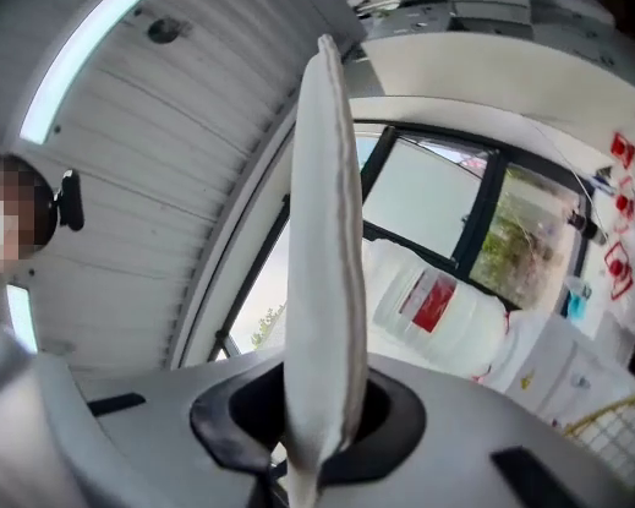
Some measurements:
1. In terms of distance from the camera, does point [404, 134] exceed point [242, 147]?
nope
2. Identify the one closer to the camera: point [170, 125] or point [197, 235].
point [170, 125]
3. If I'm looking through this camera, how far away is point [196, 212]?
1.37 m
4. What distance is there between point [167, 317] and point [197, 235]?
0.94 m
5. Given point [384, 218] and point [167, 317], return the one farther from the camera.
point [167, 317]
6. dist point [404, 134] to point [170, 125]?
1.69 m
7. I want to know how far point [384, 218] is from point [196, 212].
1.48 m
